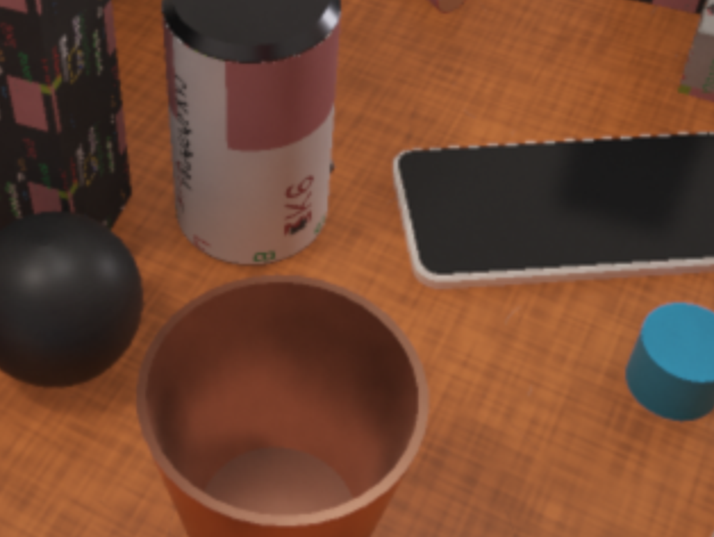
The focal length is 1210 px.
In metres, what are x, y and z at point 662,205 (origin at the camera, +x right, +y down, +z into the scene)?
(0.131, -0.027, 0.537)

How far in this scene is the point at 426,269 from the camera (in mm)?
507

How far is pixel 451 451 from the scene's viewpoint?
1.523 feet

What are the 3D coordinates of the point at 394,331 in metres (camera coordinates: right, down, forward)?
(0.012, 0.020, 0.390)

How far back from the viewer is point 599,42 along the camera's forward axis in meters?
0.615

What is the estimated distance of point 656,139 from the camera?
56.2cm

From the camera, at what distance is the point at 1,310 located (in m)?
0.422

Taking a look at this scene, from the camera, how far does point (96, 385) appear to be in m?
0.470

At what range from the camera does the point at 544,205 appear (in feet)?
1.749

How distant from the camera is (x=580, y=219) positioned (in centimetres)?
52.9

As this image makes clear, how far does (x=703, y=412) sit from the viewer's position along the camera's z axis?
479mm
